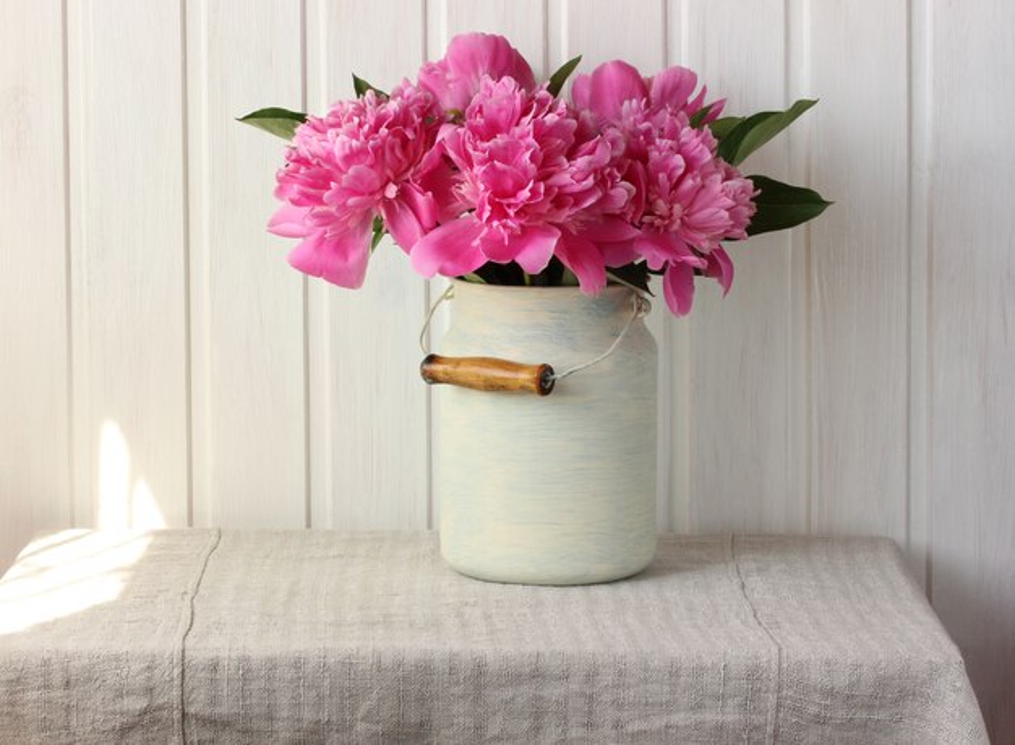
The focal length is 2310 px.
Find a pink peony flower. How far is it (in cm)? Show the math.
Position in the image: (670, 176)
Edge pixels: (621, 62), (725, 289)
Size in pixels = √((725 − 621)² + (289 − 62)²) = 250 px
Actual size ≈ 18.7 cm
Distance = focal length × actual size / size in pixels = 2310 × 18.7 / 250 = 172.8 cm
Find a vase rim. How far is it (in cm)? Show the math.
Position in the image: (539, 289)
Edge pixels: (451, 283), (636, 291)
Size in pixels = √((636 − 451)² + (291 − 283)²) = 185 px
Actual size ≈ 14.3 cm
Distance = focal length × actual size / size in pixels = 2310 × 14.3 / 185 = 178.6 cm
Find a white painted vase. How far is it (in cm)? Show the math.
Position in the image: (552, 442)
Edge pixels: (545, 581), (552, 289)
Size in pixels = √((552 − 545)² + (581 − 289)²) = 292 px
Actual size ≈ 22.8 cm
Distance = focal length × actual size / size in pixels = 2310 × 22.8 / 292 = 180.4 cm
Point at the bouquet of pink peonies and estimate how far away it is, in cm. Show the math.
Position in the image: (529, 176)
Edge pixels: (281, 171), (826, 205)
Size in pixels = √((826 − 281)² + (205 − 171)²) = 546 px
Actual size ≈ 40.8 cm
Distance = focal length × actual size / size in pixels = 2310 × 40.8 / 546 = 172.6 cm
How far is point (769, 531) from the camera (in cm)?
199.8
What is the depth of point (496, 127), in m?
1.685
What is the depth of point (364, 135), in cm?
169.6
